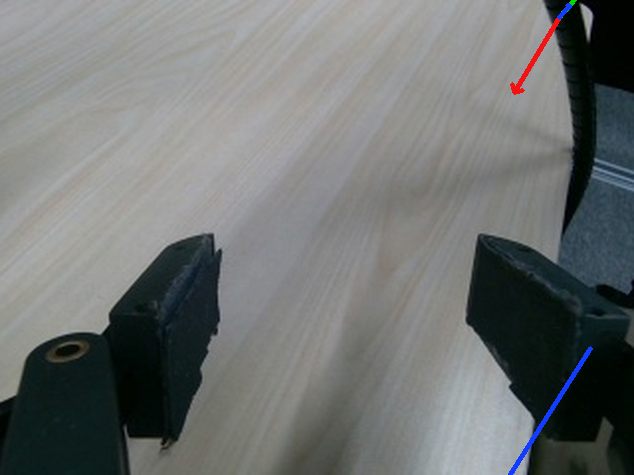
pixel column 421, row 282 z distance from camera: 7.3 inches.
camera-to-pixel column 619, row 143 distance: 50.5 inches.
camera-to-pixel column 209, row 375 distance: 6.1 inches.
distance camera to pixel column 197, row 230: 7.6 inches.
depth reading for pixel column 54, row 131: 8.9 inches.
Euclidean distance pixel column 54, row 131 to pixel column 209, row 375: 6.5 inches.
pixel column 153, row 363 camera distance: 2.7 inches.
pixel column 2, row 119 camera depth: 9.0 inches.
